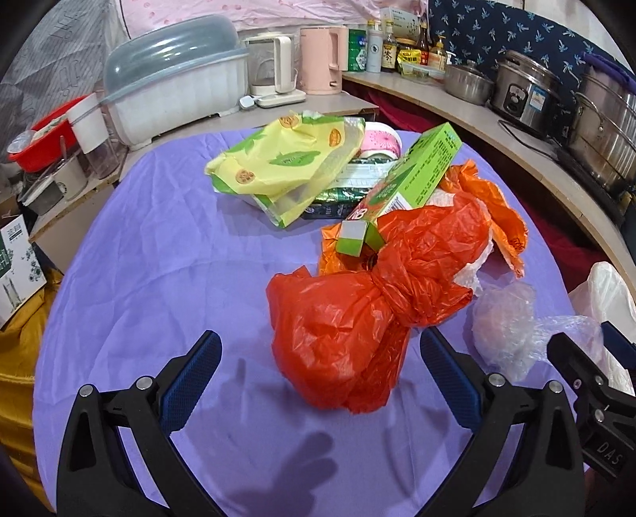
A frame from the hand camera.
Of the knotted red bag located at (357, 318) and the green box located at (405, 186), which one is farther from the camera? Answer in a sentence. The more distant is the green box.
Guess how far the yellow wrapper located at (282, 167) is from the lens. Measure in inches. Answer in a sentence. I'd say 7.5 inches.
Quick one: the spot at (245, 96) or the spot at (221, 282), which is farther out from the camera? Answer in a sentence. The spot at (245, 96) sits farther back.
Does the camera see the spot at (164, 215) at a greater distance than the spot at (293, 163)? Yes
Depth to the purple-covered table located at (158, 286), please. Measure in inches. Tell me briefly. Roughly 7.5 inches from the viewpoint.
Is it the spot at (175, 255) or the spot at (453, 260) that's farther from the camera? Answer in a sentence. The spot at (175, 255) is farther.
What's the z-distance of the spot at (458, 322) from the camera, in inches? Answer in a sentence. It's 7.0 inches away.
